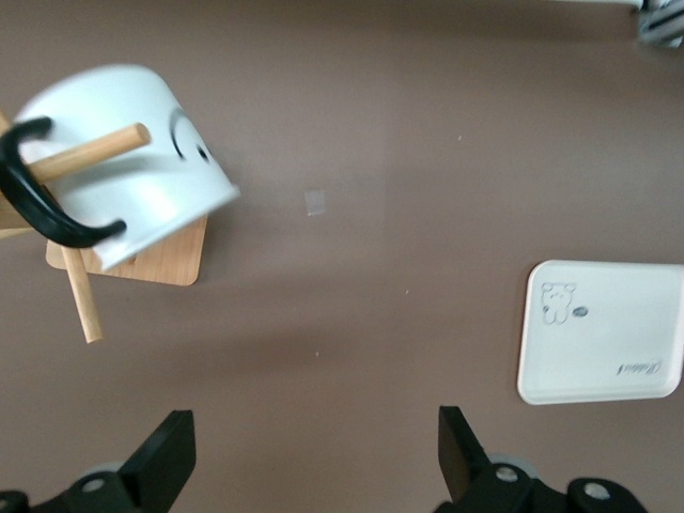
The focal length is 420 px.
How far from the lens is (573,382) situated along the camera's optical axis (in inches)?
25.20

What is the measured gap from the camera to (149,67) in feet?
1.534

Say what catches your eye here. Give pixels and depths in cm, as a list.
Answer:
- wooden peg (90, 152): 17.4 cm

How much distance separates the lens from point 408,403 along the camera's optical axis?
582 millimetres

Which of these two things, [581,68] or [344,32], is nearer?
[344,32]

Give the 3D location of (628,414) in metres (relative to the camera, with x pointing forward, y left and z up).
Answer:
(0.674, -0.466, -0.252)

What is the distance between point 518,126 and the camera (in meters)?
0.578

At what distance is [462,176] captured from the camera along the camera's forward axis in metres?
0.567

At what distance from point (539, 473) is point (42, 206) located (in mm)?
730

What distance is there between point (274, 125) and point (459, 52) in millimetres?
267

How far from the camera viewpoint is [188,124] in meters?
0.246

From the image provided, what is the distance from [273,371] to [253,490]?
163 mm

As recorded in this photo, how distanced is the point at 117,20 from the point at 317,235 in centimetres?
32.9

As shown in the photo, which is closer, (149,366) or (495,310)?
(149,366)

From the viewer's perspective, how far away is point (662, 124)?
2.072 ft

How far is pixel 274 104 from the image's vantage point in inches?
19.76

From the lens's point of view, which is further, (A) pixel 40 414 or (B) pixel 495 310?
(B) pixel 495 310

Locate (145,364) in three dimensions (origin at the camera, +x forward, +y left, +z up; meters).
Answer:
(0.498, 0.241, -0.126)
